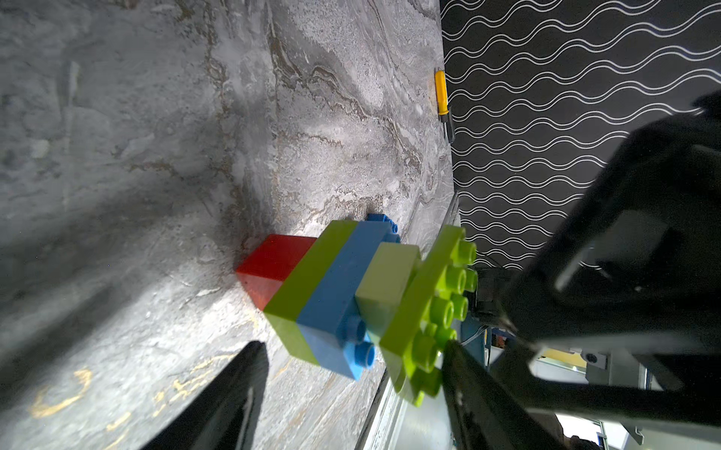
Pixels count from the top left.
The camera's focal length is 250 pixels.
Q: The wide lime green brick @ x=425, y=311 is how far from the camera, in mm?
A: About 83 millimetres
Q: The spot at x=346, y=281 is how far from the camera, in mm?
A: About 108 millimetres
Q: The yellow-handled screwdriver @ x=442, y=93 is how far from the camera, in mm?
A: About 486 millimetres
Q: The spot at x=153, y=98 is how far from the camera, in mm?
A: About 108 millimetres
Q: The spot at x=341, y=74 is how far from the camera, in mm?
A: About 225 millimetres
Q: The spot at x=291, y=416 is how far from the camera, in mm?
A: About 183 millimetres
